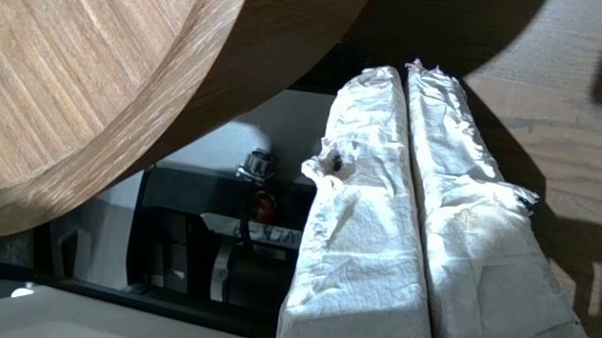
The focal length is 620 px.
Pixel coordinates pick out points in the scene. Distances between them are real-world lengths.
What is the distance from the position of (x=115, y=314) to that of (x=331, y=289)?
0.379 meters

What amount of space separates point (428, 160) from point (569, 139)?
2.256 ft

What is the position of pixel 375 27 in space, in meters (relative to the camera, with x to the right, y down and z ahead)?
(0.094, -0.179, 0.758)

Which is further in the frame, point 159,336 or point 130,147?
point 159,336

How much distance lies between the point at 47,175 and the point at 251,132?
0.364 metres

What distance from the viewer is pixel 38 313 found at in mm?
405

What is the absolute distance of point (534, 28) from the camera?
0.684 meters

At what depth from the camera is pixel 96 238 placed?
2.314ft

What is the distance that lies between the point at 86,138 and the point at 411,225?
0.169m

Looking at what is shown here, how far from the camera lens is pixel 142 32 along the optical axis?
20.2cm

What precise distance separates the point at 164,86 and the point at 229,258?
485 millimetres

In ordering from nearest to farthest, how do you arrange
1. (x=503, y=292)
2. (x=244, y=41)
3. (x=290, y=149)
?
(x=503, y=292) → (x=244, y=41) → (x=290, y=149)

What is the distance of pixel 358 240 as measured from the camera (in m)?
0.083

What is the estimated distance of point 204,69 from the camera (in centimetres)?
19.0

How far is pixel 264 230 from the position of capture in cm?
63.6

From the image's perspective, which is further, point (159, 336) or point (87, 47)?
point (159, 336)

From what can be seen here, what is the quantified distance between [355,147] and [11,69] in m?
0.177

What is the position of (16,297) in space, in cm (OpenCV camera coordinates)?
(-18.9, 8.5, 43.2)

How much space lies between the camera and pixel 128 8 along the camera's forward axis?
0.201m

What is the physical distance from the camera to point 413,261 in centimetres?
8.0

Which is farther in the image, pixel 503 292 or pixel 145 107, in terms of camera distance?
pixel 145 107

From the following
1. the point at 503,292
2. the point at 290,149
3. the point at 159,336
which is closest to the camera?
the point at 503,292

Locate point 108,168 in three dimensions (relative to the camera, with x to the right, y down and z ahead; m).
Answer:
(-0.067, -0.001, 0.221)
